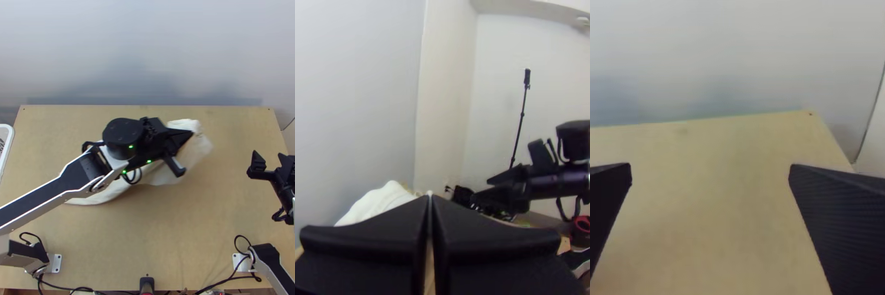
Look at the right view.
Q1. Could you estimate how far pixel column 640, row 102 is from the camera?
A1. 666 mm

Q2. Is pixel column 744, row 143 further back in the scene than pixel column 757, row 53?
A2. no

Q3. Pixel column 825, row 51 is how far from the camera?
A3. 647 mm

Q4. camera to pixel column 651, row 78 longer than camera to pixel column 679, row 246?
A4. yes

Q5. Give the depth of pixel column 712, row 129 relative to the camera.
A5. 552 mm

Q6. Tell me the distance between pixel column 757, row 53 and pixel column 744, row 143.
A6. 251 mm

